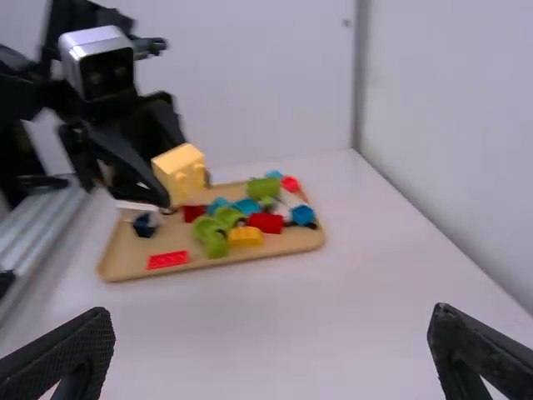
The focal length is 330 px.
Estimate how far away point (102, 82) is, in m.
0.235
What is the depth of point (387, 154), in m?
0.761
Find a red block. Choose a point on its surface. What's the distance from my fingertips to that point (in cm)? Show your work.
Where the fingertips would meet: pixel (269, 323), depth ≈ 9.5 cm
Red block: pixel (269, 222), depth ≈ 58.1 cm
Ahead = object depth − fingertip depth = 58.1 − 9.5 = 48.6 cm
Right of the fingertips ≈ 0.3 cm
Down from the fingertips ≈ -0.1 cm
Total distance = √(ahead² + right² + down²) = √(48.6² + 0.3² + (-0.1)²) = 48.6 cm
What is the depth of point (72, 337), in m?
0.076
